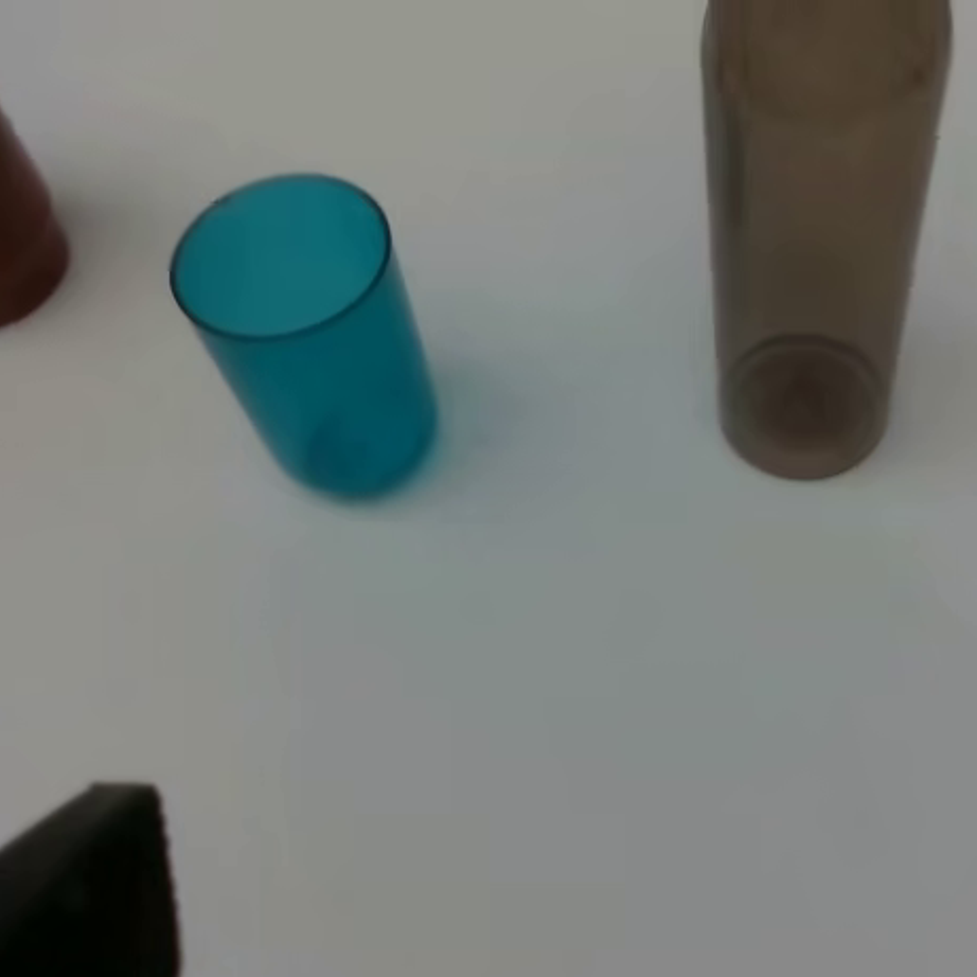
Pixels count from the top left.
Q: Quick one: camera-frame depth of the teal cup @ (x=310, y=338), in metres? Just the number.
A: 0.384
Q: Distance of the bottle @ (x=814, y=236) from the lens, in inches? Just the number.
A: 13.8
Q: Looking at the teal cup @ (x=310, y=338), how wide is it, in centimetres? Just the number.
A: 6.4
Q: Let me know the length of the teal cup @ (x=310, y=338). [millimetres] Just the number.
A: 112
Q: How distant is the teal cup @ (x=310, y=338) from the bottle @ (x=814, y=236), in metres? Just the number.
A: 0.150
